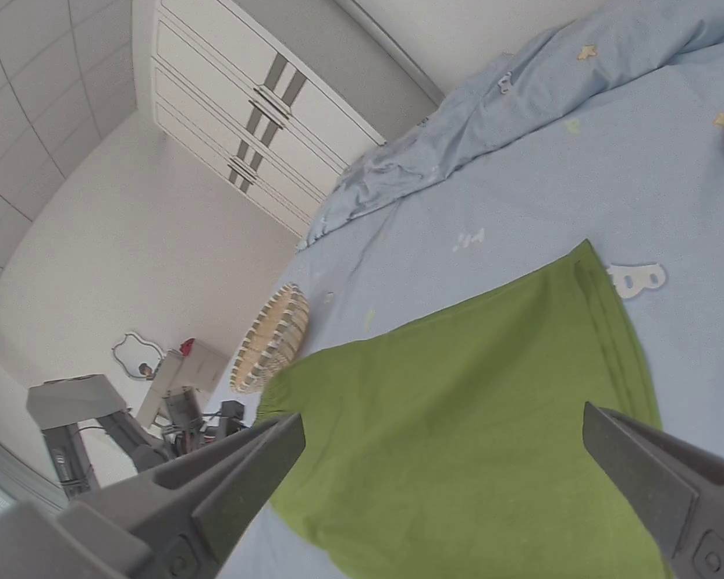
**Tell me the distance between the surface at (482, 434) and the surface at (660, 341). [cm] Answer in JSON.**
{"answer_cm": 14.0}

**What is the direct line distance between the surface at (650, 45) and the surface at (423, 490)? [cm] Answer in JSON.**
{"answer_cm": 58.8}

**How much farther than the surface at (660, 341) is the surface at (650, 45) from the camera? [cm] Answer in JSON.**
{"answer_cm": 7.3}

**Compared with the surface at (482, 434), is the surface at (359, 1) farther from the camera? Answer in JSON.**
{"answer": true}

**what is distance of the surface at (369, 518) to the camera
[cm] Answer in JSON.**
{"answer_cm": 21.6}

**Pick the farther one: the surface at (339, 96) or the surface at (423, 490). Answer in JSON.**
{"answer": "surface at (339, 96)"}

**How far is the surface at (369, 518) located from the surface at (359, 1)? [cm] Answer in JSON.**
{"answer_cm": 189.9}

